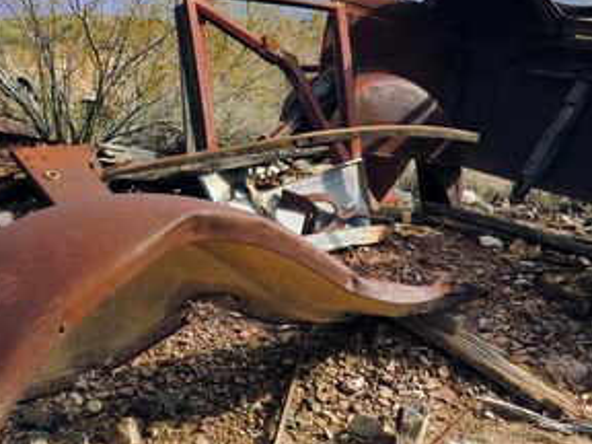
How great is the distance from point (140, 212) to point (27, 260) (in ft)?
0.94

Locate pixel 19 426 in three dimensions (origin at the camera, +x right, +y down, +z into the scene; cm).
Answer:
(-88, 65, 314)

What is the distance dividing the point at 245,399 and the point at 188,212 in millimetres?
1223

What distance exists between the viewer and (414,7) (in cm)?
597

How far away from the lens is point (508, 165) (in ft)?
20.7

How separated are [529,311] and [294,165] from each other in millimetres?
1308

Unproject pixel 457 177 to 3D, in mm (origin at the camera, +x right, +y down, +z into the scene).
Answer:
(973, -269, 5676)

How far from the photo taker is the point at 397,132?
453 centimetres

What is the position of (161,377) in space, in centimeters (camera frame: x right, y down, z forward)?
(-49, 56, 352)

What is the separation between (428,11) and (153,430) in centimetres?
378

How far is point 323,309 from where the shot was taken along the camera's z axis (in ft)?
10.0

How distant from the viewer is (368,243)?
15.3ft

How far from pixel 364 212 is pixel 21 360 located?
2.83 m

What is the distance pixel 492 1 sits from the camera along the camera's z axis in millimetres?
6257

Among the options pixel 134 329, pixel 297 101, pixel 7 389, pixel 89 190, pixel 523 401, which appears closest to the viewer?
pixel 7 389

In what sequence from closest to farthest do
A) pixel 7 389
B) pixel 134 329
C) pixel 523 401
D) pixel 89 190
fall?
1. pixel 7 389
2. pixel 134 329
3. pixel 523 401
4. pixel 89 190

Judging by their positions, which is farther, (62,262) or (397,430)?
(397,430)

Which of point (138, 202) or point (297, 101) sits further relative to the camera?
point (297, 101)

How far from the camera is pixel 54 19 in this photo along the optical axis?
22.9 feet

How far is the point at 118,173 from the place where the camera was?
4263 mm

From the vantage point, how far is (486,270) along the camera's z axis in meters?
4.61

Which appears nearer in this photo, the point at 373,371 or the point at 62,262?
the point at 62,262

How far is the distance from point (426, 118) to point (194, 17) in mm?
1607
